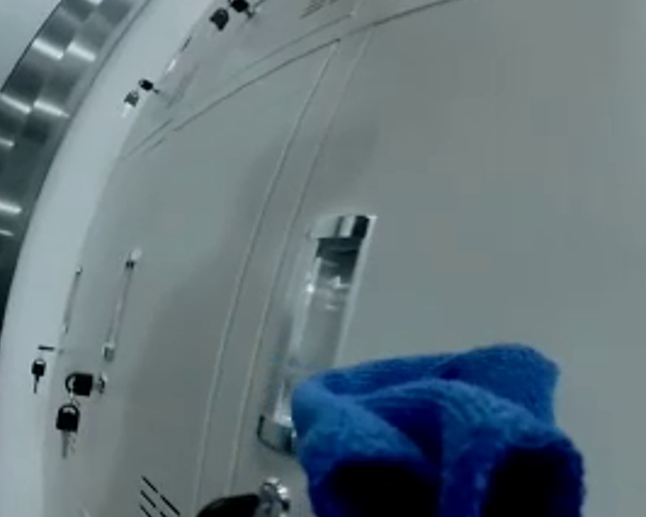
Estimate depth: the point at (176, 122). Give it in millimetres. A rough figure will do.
468
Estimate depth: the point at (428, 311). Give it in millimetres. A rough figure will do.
124
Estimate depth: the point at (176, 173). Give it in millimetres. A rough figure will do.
381
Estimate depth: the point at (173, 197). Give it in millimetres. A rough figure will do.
358
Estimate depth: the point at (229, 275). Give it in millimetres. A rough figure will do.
230
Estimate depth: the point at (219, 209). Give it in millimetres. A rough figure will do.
273
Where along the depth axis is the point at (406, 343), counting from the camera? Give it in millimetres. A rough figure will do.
126
